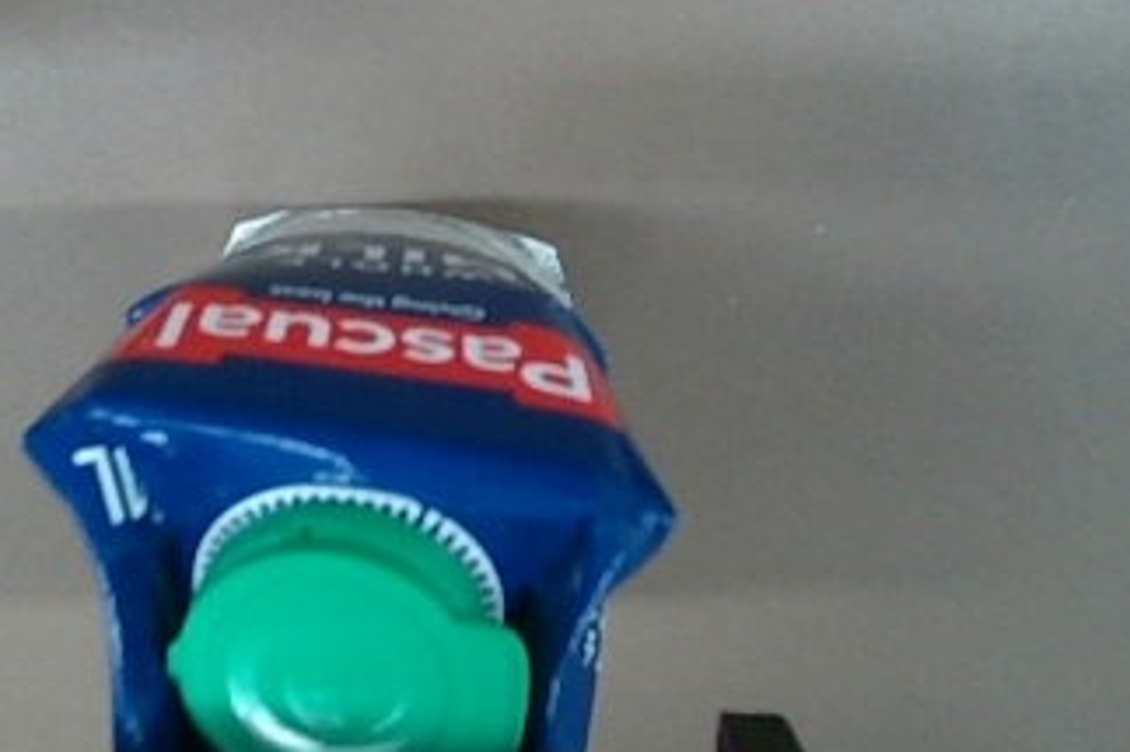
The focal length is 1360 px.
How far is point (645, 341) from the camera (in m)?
0.324
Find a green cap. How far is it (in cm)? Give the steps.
Pixel: (341, 659)
Edge pixels: (197, 590), (523, 734)
Size in the image = √((523 − 197)² + (734 − 590)²) = 356 px
Actual size ≈ 3.5 cm
Depth = focal length × actual size ÷ size in the image = 1360 × 3.5 ÷ 356 = 13.4 cm
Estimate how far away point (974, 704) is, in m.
0.341
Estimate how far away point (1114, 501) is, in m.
0.331
